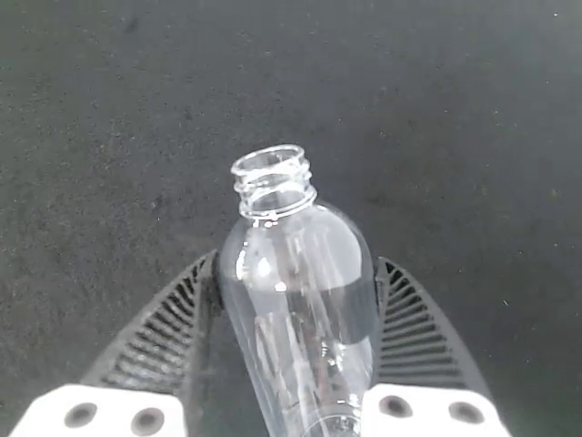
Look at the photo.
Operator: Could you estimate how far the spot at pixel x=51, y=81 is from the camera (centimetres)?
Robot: 33.5 centimetres
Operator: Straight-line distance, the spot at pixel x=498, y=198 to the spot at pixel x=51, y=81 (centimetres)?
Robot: 35.0 centimetres
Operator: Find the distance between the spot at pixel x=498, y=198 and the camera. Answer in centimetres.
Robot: 27.2 centimetres
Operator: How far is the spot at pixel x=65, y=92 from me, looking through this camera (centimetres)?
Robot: 33.1 centimetres
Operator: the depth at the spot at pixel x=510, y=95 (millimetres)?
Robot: 293 millimetres
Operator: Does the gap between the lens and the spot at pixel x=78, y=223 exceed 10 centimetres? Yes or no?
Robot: Yes
